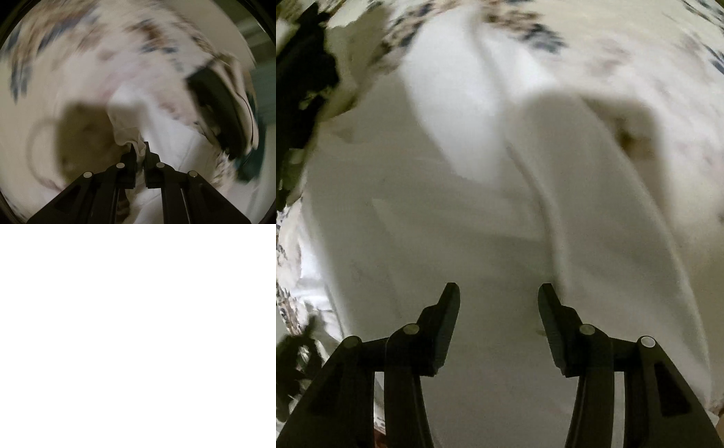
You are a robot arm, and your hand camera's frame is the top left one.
the dark garment at pixel column 215, row 106 camera range:
22cm
the floral blanket at pixel column 77, row 57 z-depth:
13cm
estimated depth of point column 74, row 112:
13cm
nearest pick (point column 104, row 35, point column 70, row 101):
point column 70, row 101
camera-to-point column 119, row 48 distance:
16cm
depth at point column 81, row 135:
13cm
point column 99, row 158 distance from viewpoint:
13cm
